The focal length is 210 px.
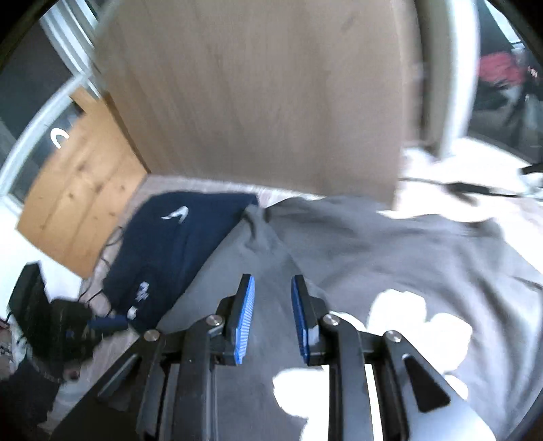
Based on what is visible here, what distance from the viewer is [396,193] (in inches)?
9.85

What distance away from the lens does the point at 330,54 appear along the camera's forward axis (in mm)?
163

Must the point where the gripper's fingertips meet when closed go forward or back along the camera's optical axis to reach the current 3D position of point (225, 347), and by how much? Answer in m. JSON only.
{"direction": "back", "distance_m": 0.061}

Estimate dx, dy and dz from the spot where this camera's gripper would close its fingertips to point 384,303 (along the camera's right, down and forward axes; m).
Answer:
(0.127, 0.053, 0.072)

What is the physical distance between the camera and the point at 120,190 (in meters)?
0.442

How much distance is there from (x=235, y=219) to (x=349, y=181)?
0.572ft

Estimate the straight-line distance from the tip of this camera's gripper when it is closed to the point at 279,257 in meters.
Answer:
0.135

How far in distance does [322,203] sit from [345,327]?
0.771ft

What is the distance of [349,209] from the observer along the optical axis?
27.8 centimetres

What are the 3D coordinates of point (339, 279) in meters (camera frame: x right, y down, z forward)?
(0.081, 0.066, 0.235)

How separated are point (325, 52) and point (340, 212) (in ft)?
0.688

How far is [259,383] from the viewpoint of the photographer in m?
0.194

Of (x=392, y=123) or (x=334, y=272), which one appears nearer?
(x=392, y=123)

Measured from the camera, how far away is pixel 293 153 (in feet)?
0.993

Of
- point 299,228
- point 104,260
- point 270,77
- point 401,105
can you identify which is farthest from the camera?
point 104,260

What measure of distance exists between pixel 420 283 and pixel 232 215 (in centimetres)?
27.0

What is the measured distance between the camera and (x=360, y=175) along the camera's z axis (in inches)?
10.44

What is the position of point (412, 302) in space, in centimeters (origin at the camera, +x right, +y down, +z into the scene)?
(16.2, 8.9, 18.8)

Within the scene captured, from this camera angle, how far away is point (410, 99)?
0.501 feet

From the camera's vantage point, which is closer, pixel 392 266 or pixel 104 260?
pixel 392 266

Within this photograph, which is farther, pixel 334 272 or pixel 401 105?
pixel 334 272

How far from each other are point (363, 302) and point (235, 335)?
18.7 centimetres

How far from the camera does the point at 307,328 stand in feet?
0.244

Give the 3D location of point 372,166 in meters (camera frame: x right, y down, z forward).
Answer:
(0.132, -0.077, 0.244)

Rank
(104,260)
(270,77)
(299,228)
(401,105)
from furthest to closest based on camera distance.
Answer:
1. (104,260)
2. (299,228)
3. (270,77)
4. (401,105)

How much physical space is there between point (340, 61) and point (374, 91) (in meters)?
0.049

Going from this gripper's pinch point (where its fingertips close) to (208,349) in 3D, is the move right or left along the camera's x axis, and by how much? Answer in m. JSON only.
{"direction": "left", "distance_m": 0.023}
